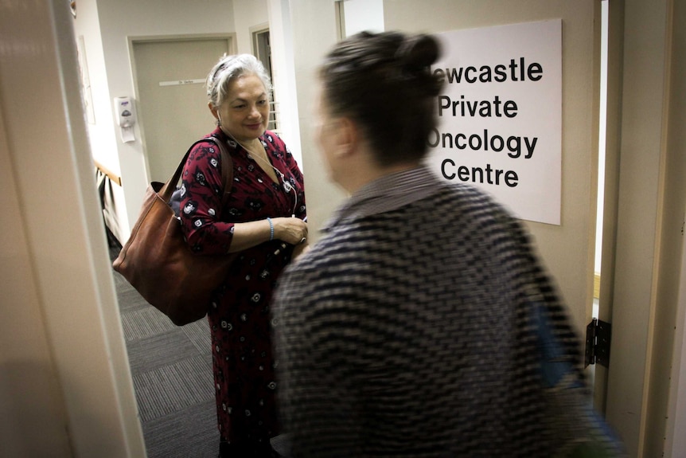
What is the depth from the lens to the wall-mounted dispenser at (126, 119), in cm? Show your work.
Edge pixels: (124, 96), (129, 142)
Real size across the view: about 40.1 cm
Size in pixels = sqrt((129 - 124)^2 + (142 - 96)^2) = 46 px
Focal length: about 550 px
Distance = focal length * real size / size in pixels = 550 * 40.1 / 46 = 479.5 cm
